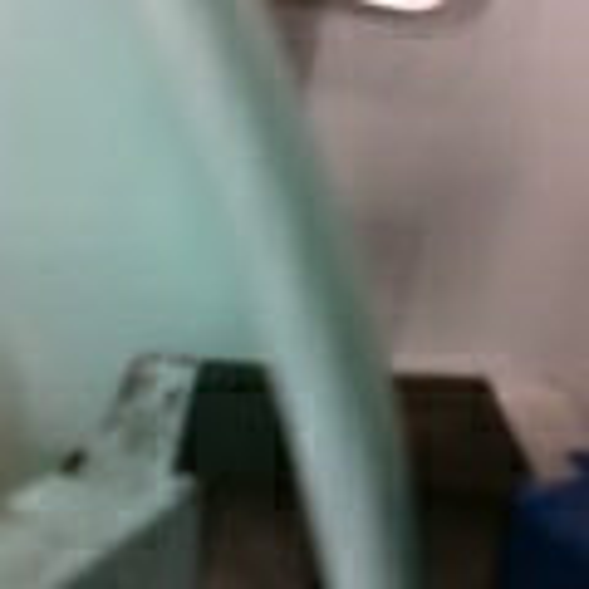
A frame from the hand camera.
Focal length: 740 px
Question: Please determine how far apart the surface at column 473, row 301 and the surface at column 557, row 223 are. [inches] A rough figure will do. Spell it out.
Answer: two inches

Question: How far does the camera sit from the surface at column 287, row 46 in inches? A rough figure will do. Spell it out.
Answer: twelve inches

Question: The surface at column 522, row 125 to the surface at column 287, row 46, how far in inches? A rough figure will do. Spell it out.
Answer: four inches

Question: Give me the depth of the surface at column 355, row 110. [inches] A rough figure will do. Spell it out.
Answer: twelve inches

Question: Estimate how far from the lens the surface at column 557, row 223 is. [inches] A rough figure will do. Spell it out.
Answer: twelve inches

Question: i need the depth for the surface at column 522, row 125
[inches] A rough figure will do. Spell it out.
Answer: eleven inches

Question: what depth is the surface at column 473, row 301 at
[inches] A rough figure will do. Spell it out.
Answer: twelve inches

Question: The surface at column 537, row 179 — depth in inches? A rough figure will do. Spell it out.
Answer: eleven inches

